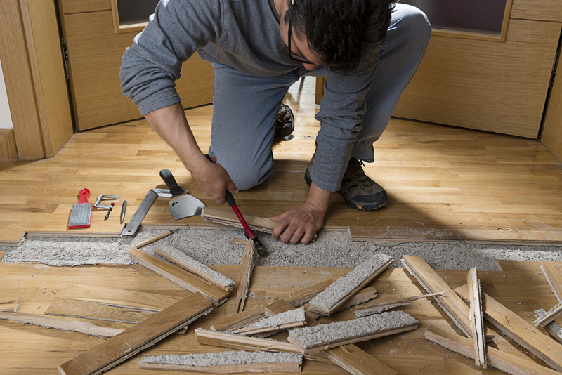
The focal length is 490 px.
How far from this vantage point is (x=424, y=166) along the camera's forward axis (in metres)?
2.37

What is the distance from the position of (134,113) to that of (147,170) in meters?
0.68

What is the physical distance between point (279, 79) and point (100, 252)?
3.17 ft

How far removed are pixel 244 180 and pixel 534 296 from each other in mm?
1153

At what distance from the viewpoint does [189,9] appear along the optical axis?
138 cm

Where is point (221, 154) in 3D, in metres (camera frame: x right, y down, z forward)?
(-0.26, -0.14, 2.12)

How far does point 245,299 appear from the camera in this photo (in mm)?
1492

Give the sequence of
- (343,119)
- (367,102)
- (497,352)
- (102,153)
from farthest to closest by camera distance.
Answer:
(102,153) → (367,102) → (343,119) → (497,352)

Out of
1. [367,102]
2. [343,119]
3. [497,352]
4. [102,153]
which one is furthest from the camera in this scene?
[102,153]

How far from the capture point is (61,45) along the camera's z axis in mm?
2434

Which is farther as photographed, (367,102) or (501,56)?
(501,56)

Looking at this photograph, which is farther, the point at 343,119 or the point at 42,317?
the point at 343,119

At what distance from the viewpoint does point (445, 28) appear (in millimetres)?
2627

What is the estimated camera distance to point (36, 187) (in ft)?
6.82

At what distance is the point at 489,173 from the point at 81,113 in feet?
6.87

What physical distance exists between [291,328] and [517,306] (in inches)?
28.1

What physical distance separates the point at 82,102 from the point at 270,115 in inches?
43.6

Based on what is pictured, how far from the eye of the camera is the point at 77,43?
245 centimetres

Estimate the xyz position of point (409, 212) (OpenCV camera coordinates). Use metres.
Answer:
(0.52, 0.10, 1.98)

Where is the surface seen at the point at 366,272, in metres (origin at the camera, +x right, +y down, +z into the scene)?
(0.27, 0.27, 1.56)

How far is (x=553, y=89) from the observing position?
99.0 inches

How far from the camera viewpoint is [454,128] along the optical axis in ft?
9.18

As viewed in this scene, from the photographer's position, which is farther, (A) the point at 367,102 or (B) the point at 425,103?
(B) the point at 425,103
